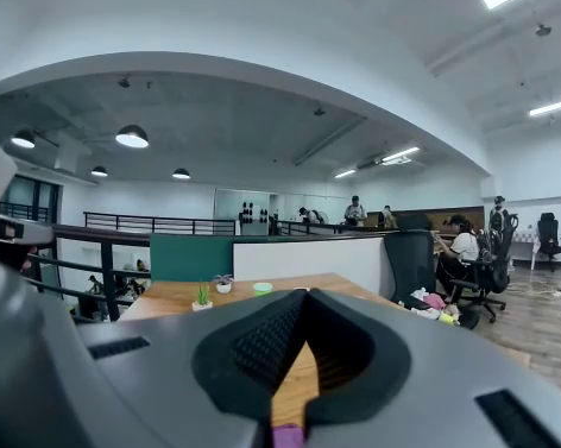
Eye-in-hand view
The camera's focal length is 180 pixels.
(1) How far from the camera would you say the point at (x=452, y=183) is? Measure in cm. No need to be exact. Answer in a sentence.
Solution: In this image, the depth of the point at (x=452, y=183) is roughly 333 cm.
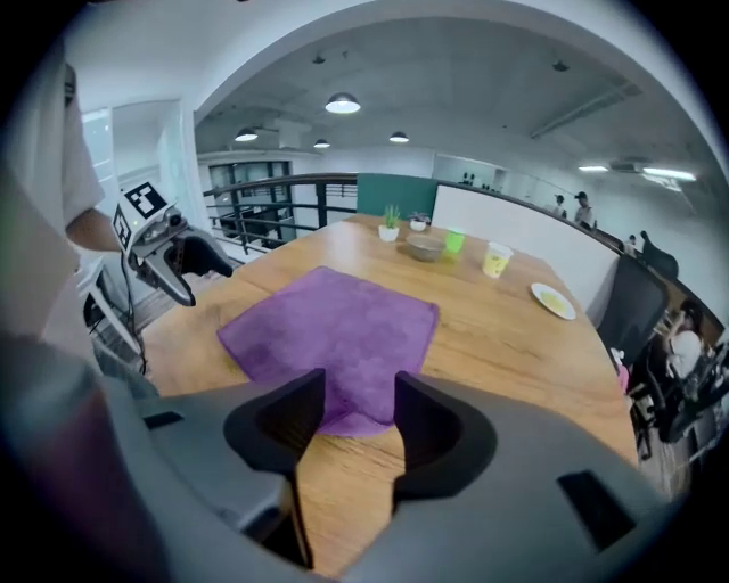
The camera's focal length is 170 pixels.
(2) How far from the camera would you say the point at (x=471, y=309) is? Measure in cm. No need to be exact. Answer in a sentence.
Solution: In this image, the depth of the point at (x=471, y=309) is roughly 31 cm.
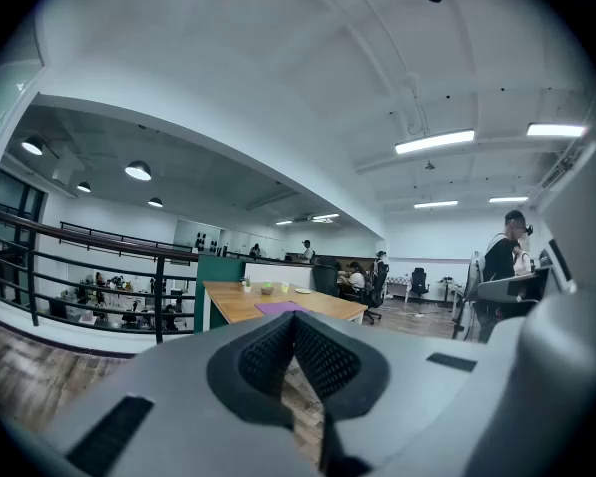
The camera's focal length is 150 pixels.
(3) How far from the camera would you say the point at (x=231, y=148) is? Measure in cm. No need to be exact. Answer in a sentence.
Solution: In this image, the depth of the point at (x=231, y=148) is roughly 142 cm.
